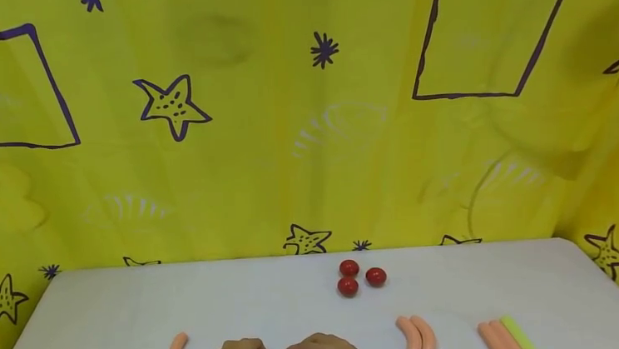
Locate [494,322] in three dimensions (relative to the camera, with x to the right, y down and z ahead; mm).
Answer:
(270, 245, 623)

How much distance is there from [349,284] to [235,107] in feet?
1.219

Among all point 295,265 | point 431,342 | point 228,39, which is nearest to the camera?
point 228,39

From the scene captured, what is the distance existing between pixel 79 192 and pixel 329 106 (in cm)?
42.6

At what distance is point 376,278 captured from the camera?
0.693m

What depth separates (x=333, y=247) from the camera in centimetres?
76.7

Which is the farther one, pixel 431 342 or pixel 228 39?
pixel 431 342

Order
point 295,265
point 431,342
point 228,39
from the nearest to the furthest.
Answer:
point 228,39, point 431,342, point 295,265

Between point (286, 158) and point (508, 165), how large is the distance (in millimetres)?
355

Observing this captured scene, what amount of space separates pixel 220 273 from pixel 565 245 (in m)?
0.622

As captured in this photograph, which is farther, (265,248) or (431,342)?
(265,248)

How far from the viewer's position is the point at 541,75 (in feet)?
1.906

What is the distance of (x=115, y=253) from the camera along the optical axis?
0.705m

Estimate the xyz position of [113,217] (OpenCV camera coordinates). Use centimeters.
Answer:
(-34.1, 8.1, 63.8)

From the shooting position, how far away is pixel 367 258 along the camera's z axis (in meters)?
0.750

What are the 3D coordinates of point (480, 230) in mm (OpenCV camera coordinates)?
(307, 115, 776)

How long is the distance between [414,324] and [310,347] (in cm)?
17.4

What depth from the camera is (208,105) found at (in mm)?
527

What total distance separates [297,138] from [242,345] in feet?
1.089

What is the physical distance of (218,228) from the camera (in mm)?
691

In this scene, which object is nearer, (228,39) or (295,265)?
(228,39)

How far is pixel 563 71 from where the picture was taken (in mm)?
581

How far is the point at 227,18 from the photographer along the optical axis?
0.464 m
